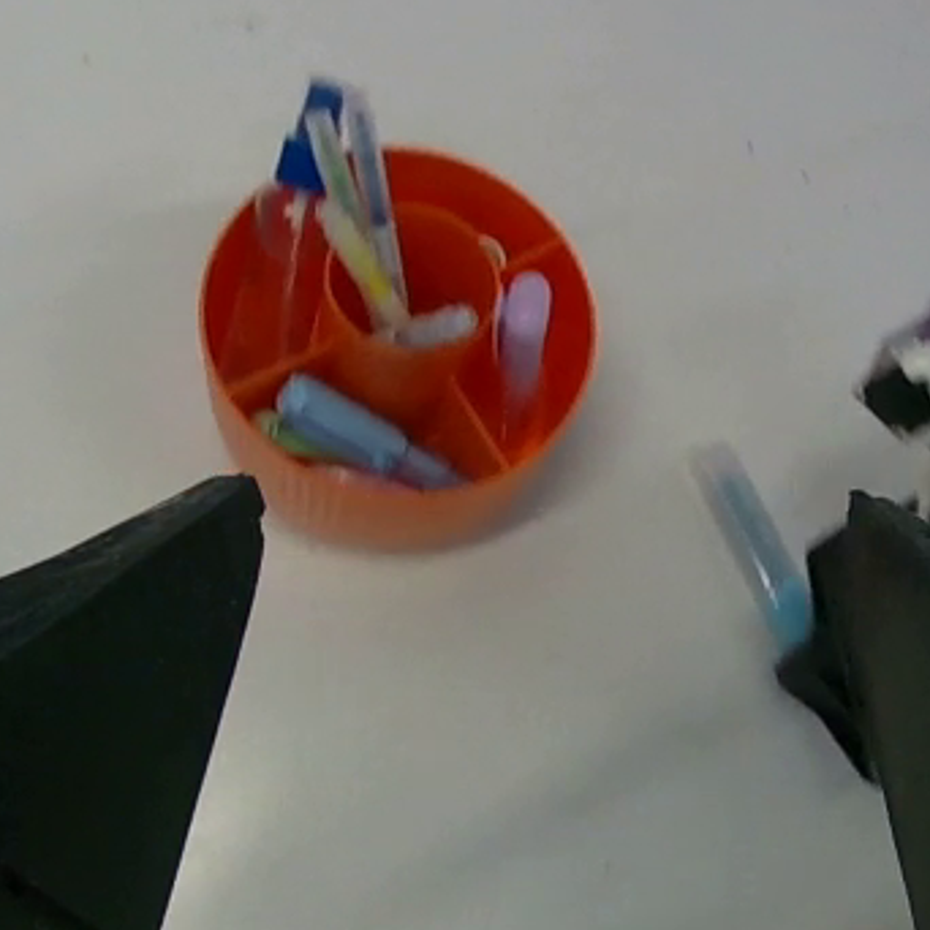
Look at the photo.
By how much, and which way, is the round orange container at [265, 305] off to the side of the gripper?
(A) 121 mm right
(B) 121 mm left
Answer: B
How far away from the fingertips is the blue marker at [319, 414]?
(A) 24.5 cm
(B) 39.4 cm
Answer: A
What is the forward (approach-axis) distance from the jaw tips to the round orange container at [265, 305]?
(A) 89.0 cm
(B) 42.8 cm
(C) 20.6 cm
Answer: C
